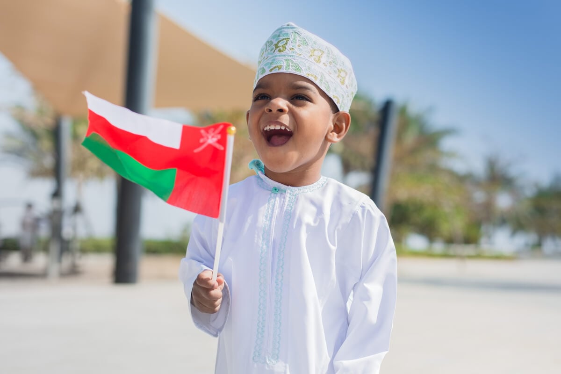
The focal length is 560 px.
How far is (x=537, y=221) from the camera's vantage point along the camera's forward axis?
52.8 meters

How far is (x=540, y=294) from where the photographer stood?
410 inches

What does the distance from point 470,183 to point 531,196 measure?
11.6 m

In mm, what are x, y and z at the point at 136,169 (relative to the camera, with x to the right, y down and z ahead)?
(-462, -55, 1792)

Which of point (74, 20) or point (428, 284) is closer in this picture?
point (74, 20)

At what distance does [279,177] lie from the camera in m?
1.81

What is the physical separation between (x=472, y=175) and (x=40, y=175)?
102 feet

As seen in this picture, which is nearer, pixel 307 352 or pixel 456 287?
pixel 307 352

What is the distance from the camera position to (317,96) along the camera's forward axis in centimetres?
171

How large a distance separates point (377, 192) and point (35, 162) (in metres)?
21.5

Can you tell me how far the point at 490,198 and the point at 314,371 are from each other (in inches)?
1755

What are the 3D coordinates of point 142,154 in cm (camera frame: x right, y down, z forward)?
(-44, -10, 177)

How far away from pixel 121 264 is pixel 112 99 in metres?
4.33

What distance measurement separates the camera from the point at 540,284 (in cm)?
1357

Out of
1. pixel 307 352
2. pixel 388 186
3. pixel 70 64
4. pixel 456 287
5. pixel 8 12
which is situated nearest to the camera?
pixel 307 352

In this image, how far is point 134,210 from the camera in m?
7.30

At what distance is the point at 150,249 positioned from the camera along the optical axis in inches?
689

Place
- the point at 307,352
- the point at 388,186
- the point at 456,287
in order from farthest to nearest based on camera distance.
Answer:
the point at 388,186 → the point at 456,287 → the point at 307,352

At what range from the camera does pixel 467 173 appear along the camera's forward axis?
41469mm

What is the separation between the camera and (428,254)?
28.5 metres

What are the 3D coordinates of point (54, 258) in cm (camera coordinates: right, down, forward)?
(-330, 105, 818)

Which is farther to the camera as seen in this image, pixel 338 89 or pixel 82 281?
pixel 82 281

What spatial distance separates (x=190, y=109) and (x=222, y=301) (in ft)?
30.9
